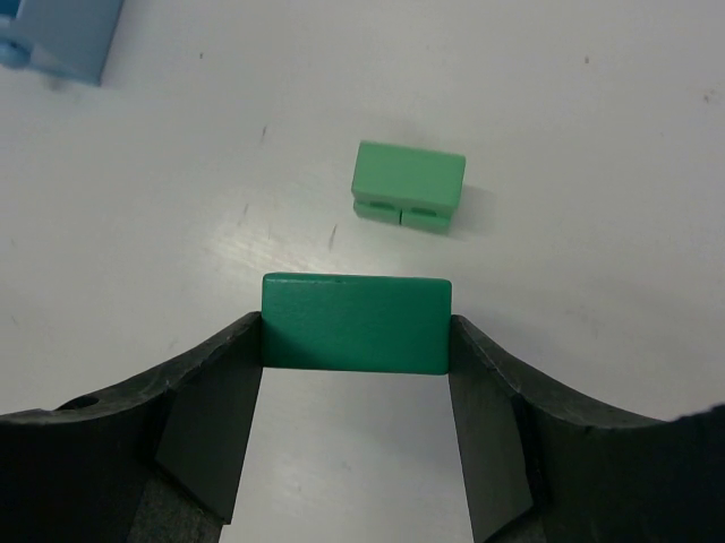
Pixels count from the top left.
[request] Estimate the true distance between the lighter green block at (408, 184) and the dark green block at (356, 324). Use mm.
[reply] 123 mm
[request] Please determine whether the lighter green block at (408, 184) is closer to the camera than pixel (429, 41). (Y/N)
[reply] Y
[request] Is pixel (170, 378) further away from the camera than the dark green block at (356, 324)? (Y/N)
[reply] N
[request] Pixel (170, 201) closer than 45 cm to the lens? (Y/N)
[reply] Y
